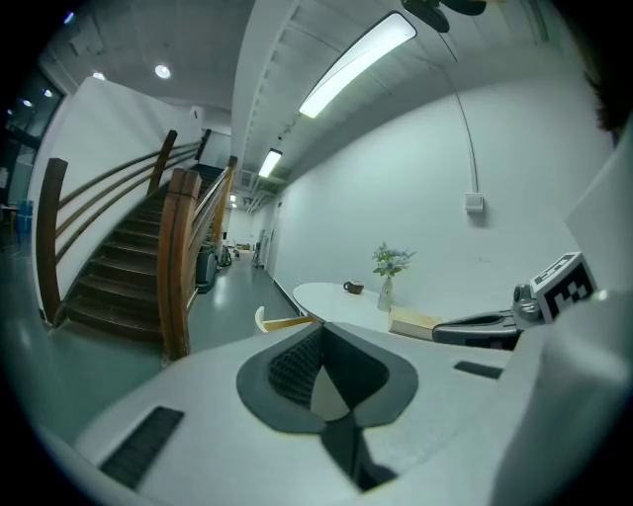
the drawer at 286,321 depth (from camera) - 66.4 centimeters.
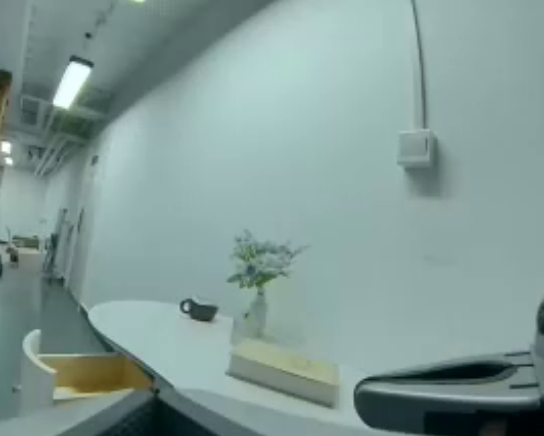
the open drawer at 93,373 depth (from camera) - 71.7 centimeters.
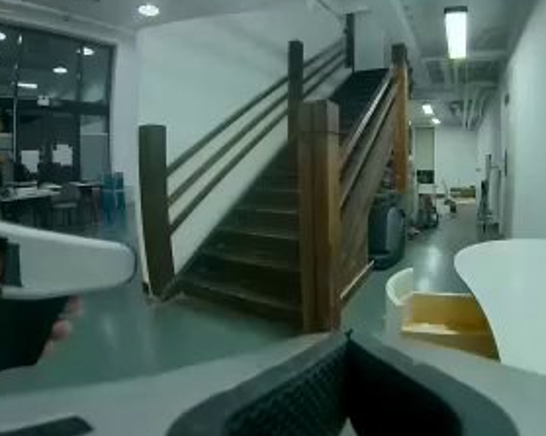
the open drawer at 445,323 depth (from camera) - 75.4 centimeters.
